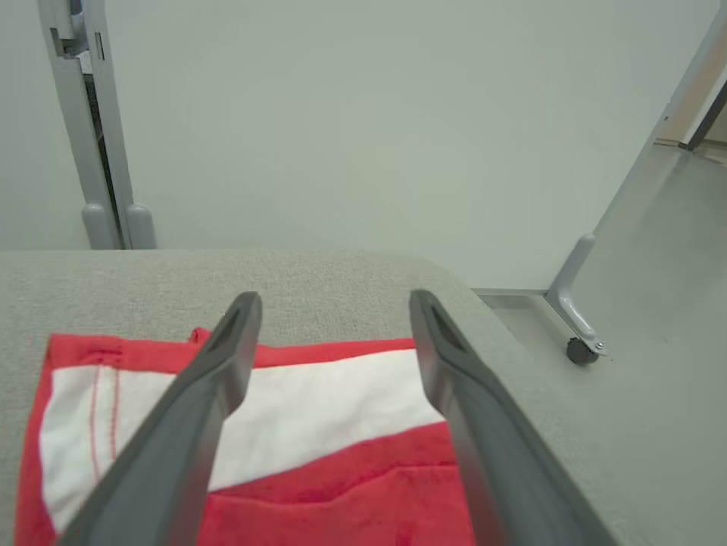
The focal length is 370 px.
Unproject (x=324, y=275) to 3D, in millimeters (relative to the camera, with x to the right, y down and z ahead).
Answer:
(-37, 3, 347)

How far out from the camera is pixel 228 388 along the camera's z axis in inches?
3.13

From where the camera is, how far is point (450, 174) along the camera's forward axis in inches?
30.14

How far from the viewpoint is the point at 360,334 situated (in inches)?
11.42

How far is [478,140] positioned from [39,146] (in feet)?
2.492

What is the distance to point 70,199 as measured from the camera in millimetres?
579

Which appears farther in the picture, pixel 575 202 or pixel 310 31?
pixel 575 202

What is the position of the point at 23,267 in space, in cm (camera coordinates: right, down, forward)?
(-27.7, -0.5, 26.8)

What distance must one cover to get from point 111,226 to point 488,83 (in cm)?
72.3

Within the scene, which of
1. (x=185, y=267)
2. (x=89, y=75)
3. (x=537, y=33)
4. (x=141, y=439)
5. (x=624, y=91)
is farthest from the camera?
(x=624, y=91)

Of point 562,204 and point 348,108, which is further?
point 562,204

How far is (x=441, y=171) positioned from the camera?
2.480 ft

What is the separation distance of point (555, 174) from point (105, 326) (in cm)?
87.0

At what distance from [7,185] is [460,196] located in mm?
826

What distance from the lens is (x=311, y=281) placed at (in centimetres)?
33.4

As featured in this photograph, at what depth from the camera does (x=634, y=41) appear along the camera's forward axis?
702 millimetres

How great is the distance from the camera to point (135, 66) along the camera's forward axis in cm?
50.4

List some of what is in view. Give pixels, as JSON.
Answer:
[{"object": "floor", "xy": [670, 365]}]
